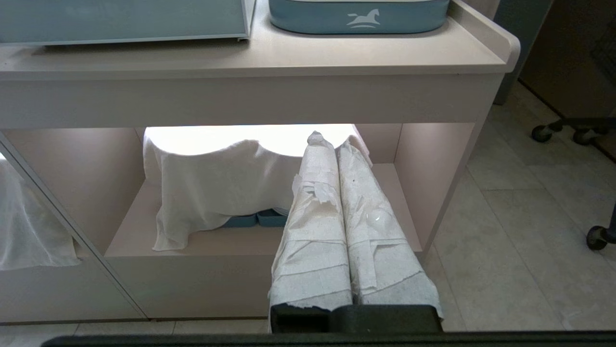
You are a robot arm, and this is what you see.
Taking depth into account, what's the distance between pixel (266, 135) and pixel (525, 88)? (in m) 2.220m
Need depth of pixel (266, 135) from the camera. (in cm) 74.4cm
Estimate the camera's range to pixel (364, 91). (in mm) 500mm
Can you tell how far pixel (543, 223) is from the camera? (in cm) 138.5cm
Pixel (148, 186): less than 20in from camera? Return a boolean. false
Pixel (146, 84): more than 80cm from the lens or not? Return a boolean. false
